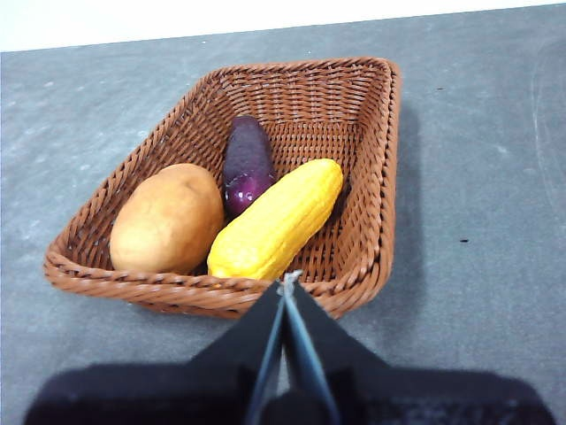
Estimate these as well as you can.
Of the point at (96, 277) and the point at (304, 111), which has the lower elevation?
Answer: The point at (304, 111).
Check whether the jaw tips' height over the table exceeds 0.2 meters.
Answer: No.
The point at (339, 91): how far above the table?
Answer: ~0.039 meters.
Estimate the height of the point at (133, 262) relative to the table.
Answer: ~0.055 meters.
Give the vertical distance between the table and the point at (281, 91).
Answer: ~0.040 meters.
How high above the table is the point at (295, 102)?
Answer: ~0.029 meters.
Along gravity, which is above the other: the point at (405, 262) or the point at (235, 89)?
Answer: The point at (235, 89).
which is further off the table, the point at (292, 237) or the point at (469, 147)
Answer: The point at (292, 237).
